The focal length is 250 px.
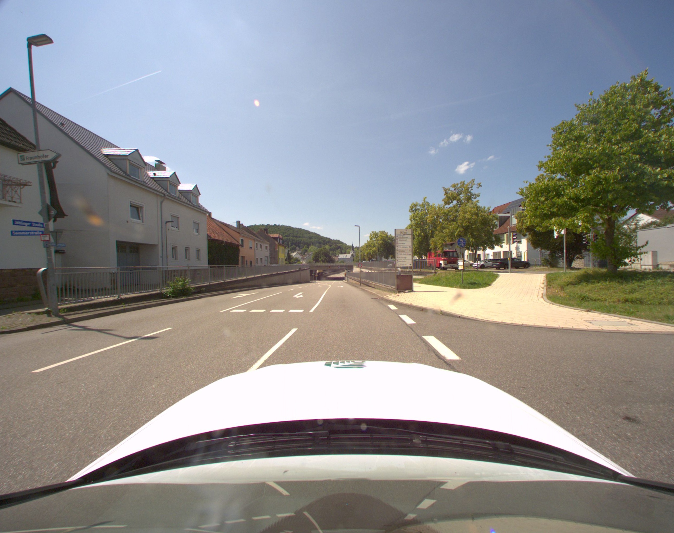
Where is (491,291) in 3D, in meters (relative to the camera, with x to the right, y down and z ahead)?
(7.56, 1.30, 12.74)

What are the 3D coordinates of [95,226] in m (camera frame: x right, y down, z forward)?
(-15.92, -2.47, 16.31)

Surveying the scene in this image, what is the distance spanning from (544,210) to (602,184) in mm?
1895

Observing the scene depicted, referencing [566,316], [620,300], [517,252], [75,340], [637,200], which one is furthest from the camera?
[517,252]

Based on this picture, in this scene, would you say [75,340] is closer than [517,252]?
Yes

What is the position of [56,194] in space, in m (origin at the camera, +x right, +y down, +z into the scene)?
(-14.83, -3.60, 13.11)

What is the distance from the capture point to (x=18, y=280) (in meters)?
11.6

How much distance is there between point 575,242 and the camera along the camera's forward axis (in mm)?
24899

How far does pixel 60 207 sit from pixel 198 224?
593 inches

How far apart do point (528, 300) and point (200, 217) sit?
30682 mm

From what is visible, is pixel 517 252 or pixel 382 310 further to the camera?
pixel 517 252

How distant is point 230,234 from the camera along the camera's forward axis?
4120 cm

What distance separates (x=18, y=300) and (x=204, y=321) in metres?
11.3

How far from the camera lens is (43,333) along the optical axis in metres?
6.28

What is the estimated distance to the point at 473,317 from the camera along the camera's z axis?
299 inches

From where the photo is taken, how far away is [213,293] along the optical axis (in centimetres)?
1669

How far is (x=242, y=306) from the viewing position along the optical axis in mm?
11164

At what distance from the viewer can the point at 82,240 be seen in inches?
637

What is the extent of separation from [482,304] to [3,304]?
1986cm

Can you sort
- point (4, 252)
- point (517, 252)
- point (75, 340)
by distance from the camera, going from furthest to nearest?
1. point (517, 252)
2. point (4, 252)
3. point (75, 340)

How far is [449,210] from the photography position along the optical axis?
2460cm

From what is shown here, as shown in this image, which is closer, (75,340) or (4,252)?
(75,340)

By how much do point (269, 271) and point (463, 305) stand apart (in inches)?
1123
